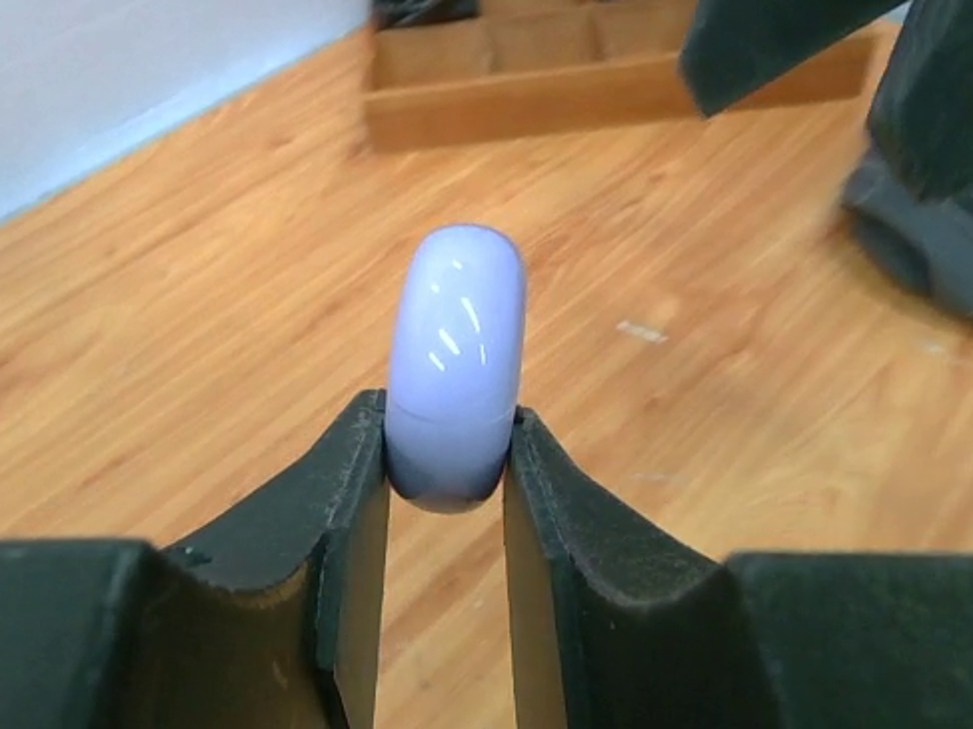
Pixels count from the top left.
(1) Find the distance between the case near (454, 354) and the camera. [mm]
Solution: 113mm
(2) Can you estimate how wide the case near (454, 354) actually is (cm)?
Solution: 2.0cm
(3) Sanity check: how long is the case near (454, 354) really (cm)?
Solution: 4.5cm
